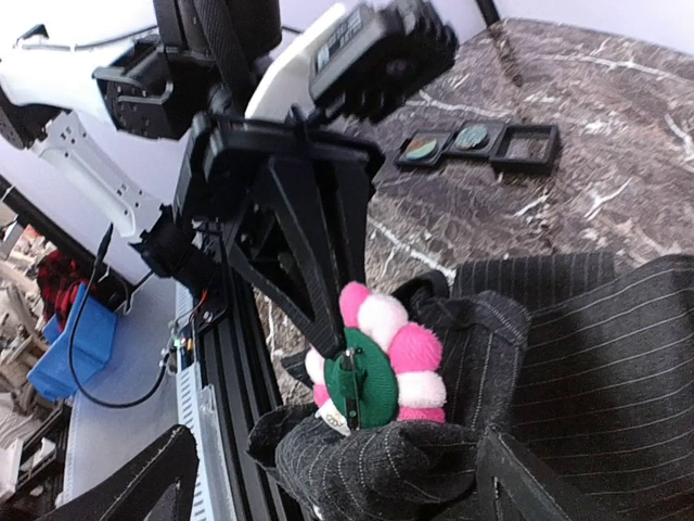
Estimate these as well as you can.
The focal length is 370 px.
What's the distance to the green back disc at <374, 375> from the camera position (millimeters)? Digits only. 125
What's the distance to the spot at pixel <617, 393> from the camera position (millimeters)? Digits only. 146
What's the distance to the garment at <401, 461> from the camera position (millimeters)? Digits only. 101
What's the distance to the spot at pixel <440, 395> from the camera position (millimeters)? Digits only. 111
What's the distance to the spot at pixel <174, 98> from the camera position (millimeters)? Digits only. 209
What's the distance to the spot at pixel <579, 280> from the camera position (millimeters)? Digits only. 242
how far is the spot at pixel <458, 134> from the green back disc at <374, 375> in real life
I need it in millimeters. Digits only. 409
